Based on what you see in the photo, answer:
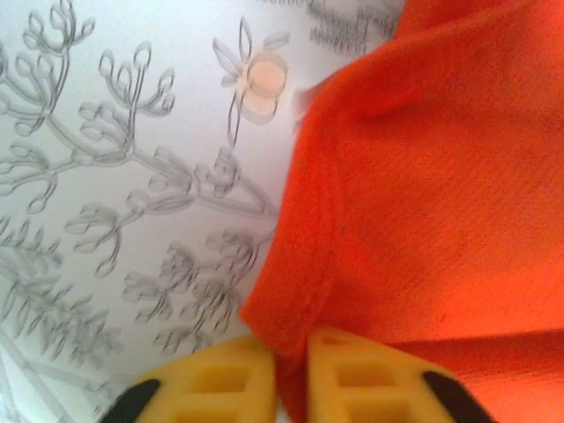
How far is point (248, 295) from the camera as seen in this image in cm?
9.2

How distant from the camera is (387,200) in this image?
9.1cm

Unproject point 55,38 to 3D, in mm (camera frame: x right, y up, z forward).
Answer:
(-59, 45, 87)

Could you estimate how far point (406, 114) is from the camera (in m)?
0.09

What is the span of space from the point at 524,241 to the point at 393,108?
51 mm

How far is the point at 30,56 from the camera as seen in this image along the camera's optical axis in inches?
3.42

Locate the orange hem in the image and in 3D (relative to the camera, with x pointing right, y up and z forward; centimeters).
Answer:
(300,291), at (0.4, -1.9, 8.2)

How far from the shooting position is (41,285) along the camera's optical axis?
0.290 ft

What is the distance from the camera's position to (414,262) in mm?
91

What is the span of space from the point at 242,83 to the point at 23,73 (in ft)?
0.18

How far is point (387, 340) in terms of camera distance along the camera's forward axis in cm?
9.1

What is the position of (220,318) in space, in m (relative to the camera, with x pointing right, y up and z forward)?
(-0.017, -0.028, 0.091)

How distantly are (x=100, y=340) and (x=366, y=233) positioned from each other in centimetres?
7.5

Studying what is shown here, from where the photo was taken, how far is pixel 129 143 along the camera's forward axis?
89mm
